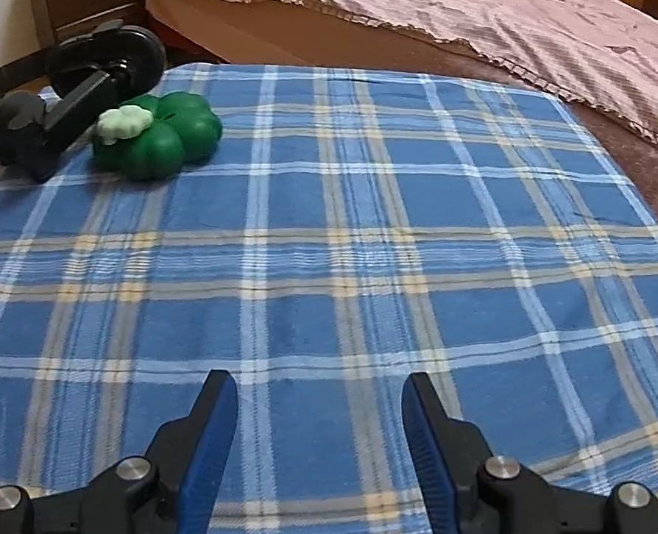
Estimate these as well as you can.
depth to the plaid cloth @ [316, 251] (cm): 25.2
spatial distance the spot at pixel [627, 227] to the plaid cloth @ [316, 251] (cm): 24.2
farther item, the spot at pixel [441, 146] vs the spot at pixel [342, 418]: spot at pixel [441, 146]
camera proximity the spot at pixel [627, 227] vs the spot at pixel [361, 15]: spot at pixel [627, 227]
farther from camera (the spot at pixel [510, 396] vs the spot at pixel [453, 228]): spot at pixel [453, 228]
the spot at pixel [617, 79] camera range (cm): 66.3
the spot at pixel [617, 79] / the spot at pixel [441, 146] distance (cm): 60.8
